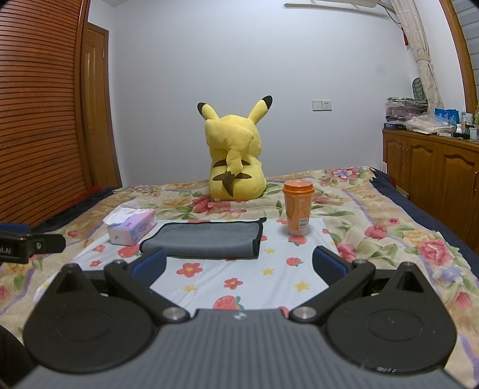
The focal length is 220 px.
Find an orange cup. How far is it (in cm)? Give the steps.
Position in the image: (298, 192)
Endpoints: (285, 207), (310, 207)
Size in the image = 310 - 285 = 25 px
Actual size ~ 6.5 cm
Depth = focal length * actual size / size in the image = 220 * 6.5 / 25 = 57.2 cm
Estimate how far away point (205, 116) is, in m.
0.987
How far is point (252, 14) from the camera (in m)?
1.473
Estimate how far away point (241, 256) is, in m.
0.486
